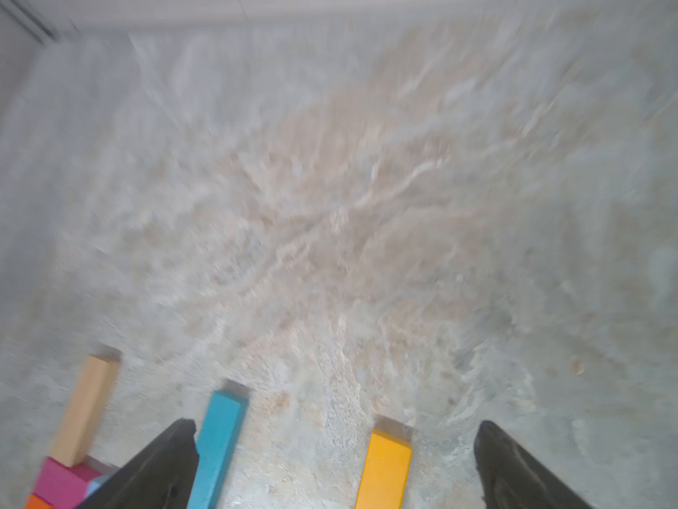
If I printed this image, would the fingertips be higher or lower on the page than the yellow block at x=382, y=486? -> higher
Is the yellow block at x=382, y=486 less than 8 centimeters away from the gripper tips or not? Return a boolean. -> false
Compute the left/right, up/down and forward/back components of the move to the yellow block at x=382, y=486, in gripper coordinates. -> right by 3.4 centimeters / down by 12.6 centimeters / forward by 5.2 centimeters
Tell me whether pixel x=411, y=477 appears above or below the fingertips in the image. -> below
